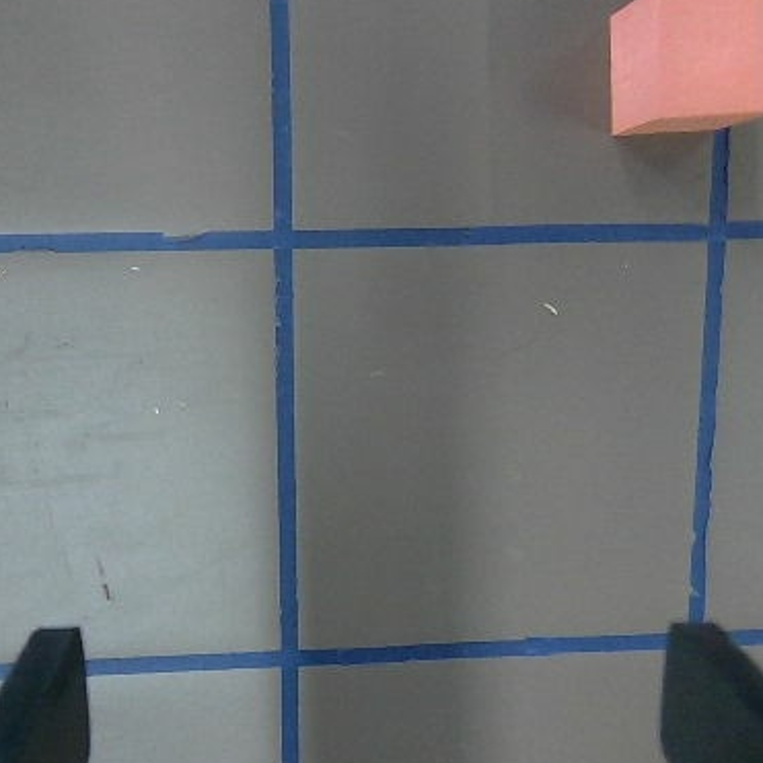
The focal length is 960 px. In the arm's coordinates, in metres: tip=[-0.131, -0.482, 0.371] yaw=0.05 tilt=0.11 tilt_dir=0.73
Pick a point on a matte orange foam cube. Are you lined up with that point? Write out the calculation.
Matte orange foam cube: at (692, 42)
Going straight down, the gripper lands at: (283, 389)
Error right in the image ≈ 0.194 m
Error up in the image ≈ 0.169 m
Image right, in the arm's axes = (cos(yaw), sin(yaw)) = (cos(0.05), sin(0.05)) = (0.999, 0.050)
Image up, in the arm's axes = (-sin(yaw), cos(yaw)) = (-0.050, 0.999)
Move = error right × image right + error up × image up = 0.194 × (0.999, 0.050) + 0.169 × (-0.050, 0.999) = (0.185, 0.179) m
Target = tip + move = (-0.131, -0.482) + (0.185, 0.179) = (0.054, -0.303) m
Distance to move = √(0.185² + 0.179²) = 0.257 m
Lined up (within 0.02 m)? 0.257 ≥ 0.02, so no
